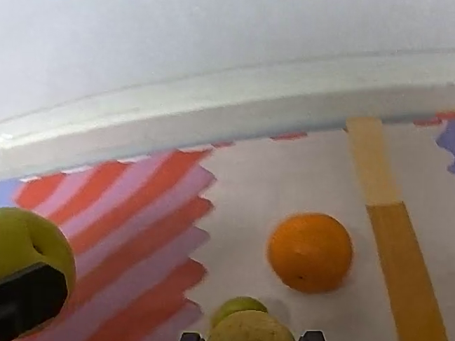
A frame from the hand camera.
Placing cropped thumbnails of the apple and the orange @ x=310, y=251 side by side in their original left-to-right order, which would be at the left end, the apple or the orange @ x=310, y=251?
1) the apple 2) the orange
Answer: 1)
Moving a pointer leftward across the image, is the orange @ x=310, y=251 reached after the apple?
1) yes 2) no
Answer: 2)
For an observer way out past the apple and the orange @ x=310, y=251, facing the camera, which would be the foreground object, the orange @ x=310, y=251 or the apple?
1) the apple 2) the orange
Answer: 2)
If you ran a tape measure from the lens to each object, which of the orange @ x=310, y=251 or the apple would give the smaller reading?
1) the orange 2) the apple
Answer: 2)
